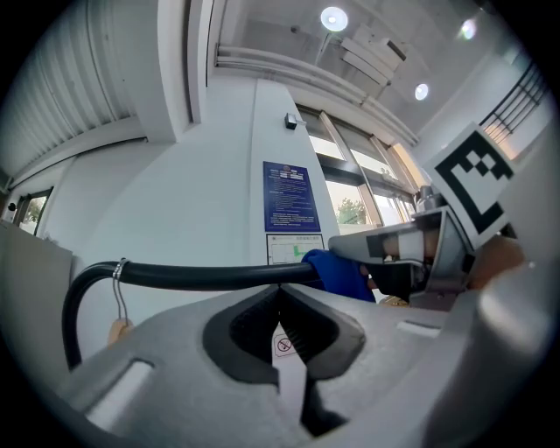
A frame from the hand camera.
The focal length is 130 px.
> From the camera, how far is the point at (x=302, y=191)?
75.2cm
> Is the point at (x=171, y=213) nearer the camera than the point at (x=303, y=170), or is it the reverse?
The point at (x=171, y=213)
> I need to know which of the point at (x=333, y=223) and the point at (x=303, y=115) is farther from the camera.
The point at (x=303, y=115)
